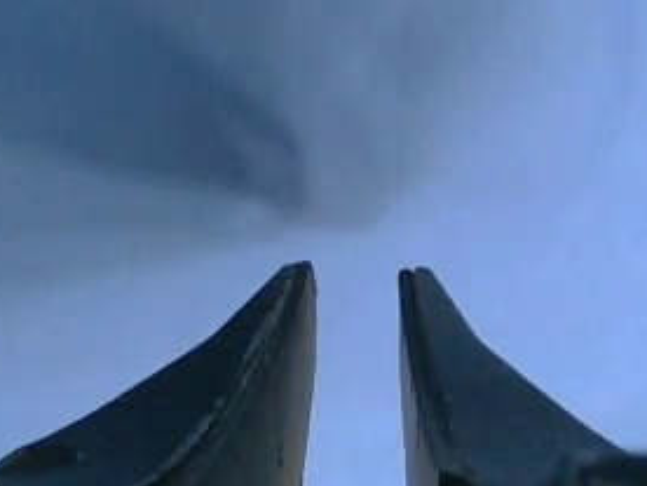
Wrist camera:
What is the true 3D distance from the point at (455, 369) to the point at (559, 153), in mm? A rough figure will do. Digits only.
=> 75
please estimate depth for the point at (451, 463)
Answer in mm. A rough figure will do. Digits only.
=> 74
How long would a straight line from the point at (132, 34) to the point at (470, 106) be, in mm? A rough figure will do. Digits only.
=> 55
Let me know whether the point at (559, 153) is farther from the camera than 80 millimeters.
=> Yes
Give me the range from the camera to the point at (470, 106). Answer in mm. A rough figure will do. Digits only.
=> 143
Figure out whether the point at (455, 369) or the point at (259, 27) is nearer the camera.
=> point at (455, 369)
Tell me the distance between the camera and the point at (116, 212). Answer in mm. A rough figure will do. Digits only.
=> 145
